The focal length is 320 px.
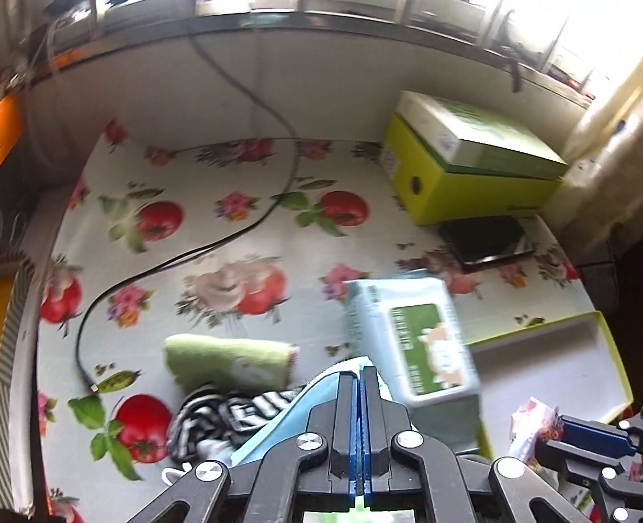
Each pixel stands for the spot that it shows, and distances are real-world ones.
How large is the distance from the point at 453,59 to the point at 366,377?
48.4cm

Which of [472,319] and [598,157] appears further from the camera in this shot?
[598,157]

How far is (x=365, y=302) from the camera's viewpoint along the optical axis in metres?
0.280

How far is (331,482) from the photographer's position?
6.4 centimetres

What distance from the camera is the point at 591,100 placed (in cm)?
43.9

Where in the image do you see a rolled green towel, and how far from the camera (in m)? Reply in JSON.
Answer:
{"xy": [230, 359], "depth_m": 0.240}

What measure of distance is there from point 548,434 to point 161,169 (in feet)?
1.738

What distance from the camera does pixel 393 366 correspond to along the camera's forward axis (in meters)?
0.240

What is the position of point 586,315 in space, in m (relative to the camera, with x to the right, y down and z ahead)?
(0.373, 0.068, 0.337)

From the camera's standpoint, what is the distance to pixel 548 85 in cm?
42.2

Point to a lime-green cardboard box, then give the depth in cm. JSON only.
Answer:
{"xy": [471, 194], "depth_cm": 39.2}

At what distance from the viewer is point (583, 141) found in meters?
0.417

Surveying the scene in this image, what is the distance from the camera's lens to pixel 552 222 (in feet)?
1.602

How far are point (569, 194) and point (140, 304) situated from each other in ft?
2.212

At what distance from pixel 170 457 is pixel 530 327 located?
40.2cm

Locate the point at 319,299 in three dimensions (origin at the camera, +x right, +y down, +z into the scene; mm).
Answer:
(-2, 40, 340)

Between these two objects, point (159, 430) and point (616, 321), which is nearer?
point (159, 430)

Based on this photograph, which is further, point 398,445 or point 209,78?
point 209,78

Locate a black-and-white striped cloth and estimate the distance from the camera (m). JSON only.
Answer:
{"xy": [230, 414], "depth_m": 0.224}

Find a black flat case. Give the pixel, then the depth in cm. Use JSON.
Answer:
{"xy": [491, 244], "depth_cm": 41.4}

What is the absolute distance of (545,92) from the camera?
0.431 metres
